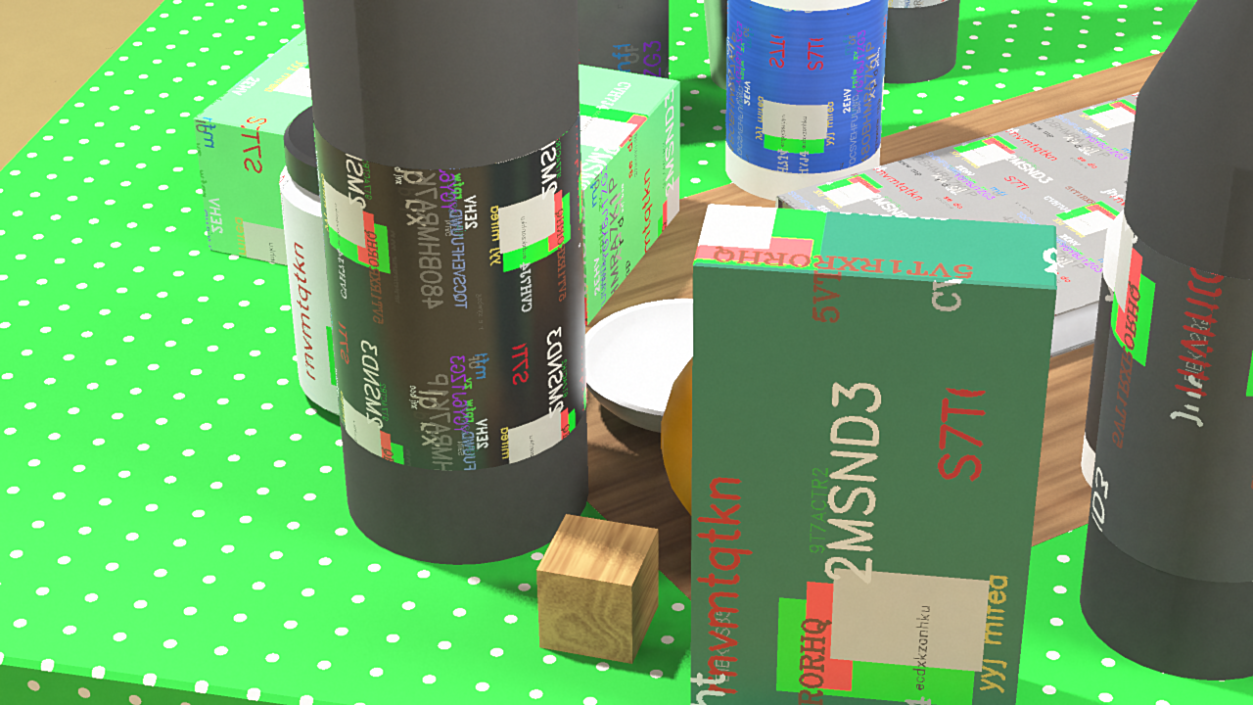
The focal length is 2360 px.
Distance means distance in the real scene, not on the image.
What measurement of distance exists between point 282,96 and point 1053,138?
34.1 centimetres

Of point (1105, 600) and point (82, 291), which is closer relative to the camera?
point (1105, 600)

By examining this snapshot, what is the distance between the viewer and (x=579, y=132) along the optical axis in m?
0.78

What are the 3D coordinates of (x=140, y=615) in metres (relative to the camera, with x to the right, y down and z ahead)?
(-0.165, 0.089, 0.803)

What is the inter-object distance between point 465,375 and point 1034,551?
21.1 cm

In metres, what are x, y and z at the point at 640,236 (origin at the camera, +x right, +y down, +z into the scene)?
(0.006, -0.049, 1.000)

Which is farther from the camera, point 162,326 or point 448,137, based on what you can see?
point 162,326

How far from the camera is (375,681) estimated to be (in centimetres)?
77.2

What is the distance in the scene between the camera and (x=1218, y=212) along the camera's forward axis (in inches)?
26.89

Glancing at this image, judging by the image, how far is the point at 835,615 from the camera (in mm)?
723

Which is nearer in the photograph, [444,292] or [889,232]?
[889,232]

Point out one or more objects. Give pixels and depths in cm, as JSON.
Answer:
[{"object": "block", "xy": [598, 588], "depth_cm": 76.6}]

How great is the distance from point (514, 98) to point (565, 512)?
0.17 meters

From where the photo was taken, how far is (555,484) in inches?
32.49

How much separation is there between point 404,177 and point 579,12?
0.32 m

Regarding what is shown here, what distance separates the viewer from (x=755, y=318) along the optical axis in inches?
26.45

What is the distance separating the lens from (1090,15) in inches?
47.99

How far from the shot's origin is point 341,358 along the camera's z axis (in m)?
0.81
